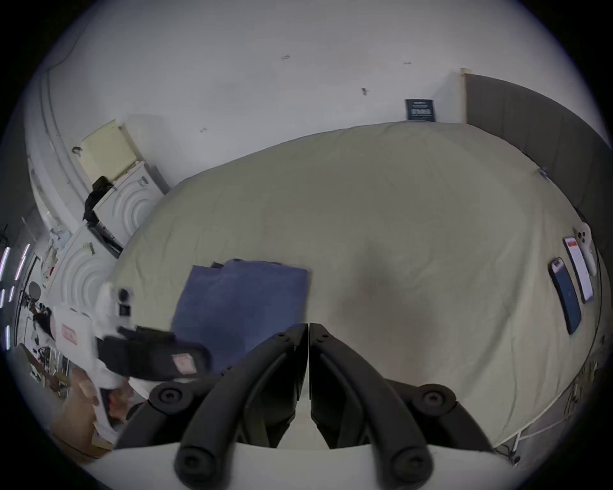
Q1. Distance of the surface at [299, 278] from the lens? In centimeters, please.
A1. 27.4 centimeters

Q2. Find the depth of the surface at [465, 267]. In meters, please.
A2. 0.201 meters

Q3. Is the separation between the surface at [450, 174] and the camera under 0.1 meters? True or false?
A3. false

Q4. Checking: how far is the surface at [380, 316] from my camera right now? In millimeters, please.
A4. 207 millimeters

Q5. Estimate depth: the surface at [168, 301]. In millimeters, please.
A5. 324 millimeters

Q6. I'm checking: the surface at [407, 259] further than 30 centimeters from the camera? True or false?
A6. false

